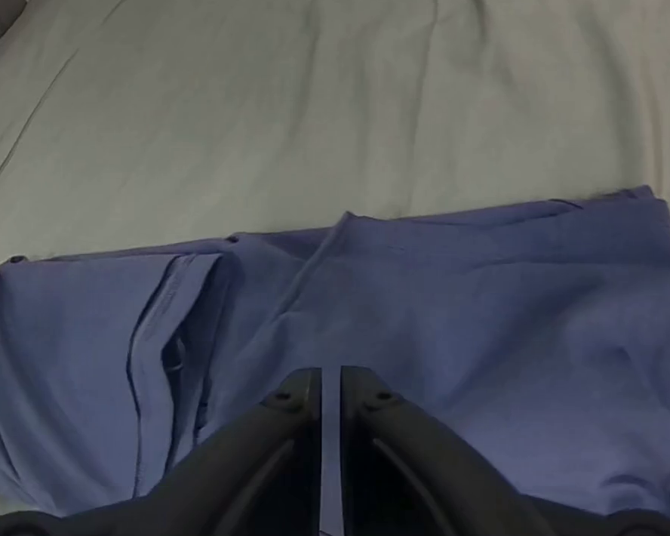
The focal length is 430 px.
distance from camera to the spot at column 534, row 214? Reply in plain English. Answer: Around 8.1 inches.
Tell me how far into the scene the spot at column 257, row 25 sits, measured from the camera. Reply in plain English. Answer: Somewhere near 14.3 inches.
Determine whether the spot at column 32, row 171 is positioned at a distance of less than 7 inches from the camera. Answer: Nope
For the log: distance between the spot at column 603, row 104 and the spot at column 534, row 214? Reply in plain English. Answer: The distance is about 4.0 inches.
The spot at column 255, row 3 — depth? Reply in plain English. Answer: Looks like 15.3 inches.
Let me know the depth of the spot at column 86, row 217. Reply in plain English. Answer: Maybe 12.3 inches.
